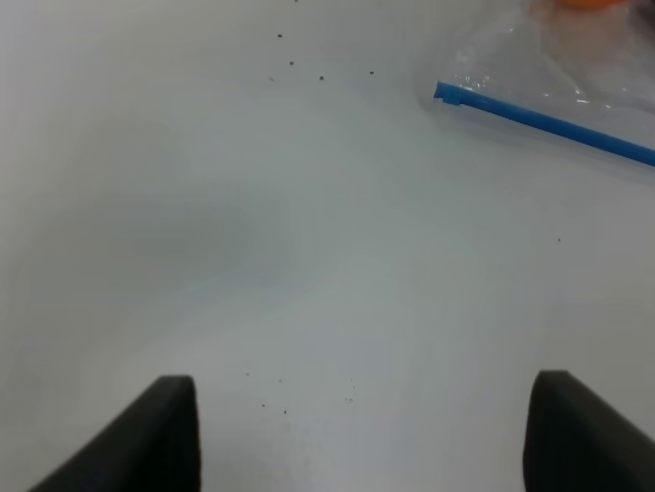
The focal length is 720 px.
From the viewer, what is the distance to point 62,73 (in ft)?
1.43

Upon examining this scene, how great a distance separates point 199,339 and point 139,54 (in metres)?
0.18

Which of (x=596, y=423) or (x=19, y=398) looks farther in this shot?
(x=19, y=398)

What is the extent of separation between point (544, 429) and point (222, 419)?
27.8 centimetres

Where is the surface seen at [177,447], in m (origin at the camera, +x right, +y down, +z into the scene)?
(-0.022, 0.030, 0.109)

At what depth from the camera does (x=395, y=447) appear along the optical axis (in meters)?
0.36

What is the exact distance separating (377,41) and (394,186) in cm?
10.1

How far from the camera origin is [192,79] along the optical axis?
0.44 metres

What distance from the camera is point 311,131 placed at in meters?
0.44

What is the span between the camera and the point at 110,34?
0.45m

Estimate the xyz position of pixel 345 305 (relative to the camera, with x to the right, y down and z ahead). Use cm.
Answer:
(1.0, 3.3, 40.0)

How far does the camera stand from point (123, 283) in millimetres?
395

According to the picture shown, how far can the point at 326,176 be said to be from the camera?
0.43 metres

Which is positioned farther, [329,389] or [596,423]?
[329,389]

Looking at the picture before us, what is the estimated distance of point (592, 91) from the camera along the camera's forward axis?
0.47 meters

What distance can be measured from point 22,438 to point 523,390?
25.3 cm

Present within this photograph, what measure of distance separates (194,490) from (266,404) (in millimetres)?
256

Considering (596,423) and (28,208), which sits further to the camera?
(28,208)

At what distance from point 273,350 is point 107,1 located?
24.3 centimetres

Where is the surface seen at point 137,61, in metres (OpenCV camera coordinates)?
(-0.114, -0.111, 0.443)

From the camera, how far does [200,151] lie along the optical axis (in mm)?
426
